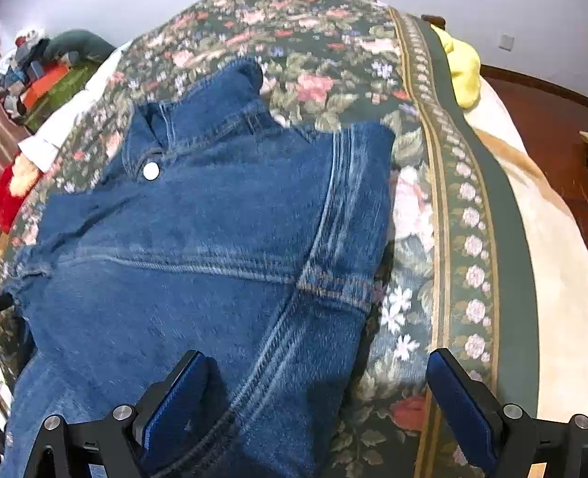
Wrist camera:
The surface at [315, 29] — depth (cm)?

Looks like 34.4 centimeters.

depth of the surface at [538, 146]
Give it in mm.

Roughly 880 millimeters from the viewpoint.

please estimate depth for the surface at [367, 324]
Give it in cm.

Roughly 14.2 centimeters from the viewpoint.

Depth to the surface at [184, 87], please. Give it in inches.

About 12.8 inches.

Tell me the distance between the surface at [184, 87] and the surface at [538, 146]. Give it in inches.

Best guess: 53.8 inches.

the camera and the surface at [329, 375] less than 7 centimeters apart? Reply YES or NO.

NO.

